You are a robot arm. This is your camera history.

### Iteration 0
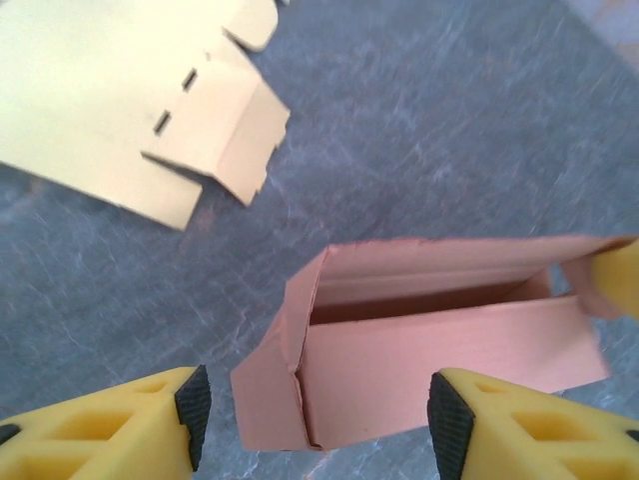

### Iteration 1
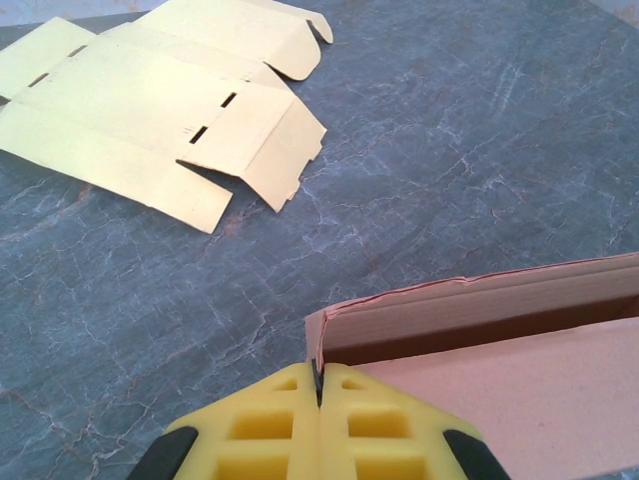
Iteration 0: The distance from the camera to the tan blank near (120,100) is 27.2 cm.
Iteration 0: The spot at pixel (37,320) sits 22.8 cm from the camera.
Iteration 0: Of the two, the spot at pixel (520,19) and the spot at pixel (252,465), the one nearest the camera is the spot at pixel (252,465).
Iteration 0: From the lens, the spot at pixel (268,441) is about 15.9 cm away.
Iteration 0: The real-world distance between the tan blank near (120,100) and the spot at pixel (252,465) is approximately 25.1 cm.
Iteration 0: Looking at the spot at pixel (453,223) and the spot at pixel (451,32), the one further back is the spot at pixel (451,32).
